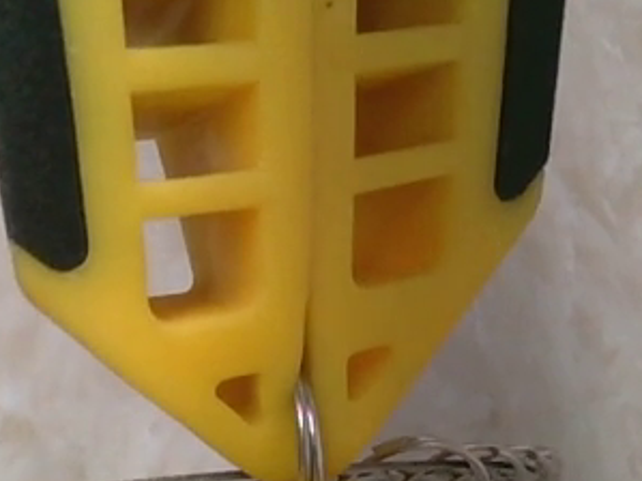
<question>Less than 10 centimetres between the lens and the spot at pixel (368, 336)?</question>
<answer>yep</answer>
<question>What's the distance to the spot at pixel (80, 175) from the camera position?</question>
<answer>6.5 centimetres</answer>
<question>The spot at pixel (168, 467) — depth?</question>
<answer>33.1 centimetres</answer>
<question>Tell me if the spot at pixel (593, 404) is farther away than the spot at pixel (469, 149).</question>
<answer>yep</answer>
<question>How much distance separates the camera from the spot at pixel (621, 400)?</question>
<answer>42.3 centimetres</answer>
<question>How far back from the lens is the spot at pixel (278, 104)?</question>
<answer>6.9 centimetres</answer>
